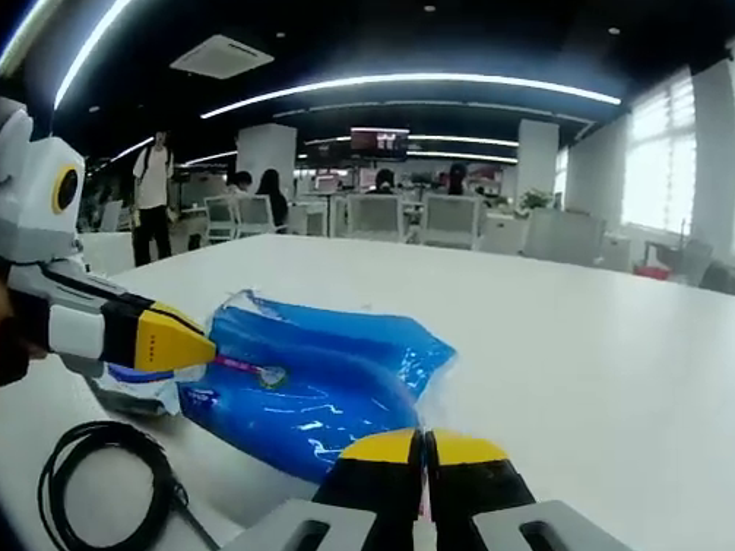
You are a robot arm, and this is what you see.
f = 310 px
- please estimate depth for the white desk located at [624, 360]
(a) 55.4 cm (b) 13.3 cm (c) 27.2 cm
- c
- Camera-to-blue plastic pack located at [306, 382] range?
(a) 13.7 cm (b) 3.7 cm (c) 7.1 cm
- a
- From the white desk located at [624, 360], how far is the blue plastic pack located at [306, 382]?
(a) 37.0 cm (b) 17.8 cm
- a
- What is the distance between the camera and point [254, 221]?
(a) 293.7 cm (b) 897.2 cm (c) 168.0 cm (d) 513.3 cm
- a
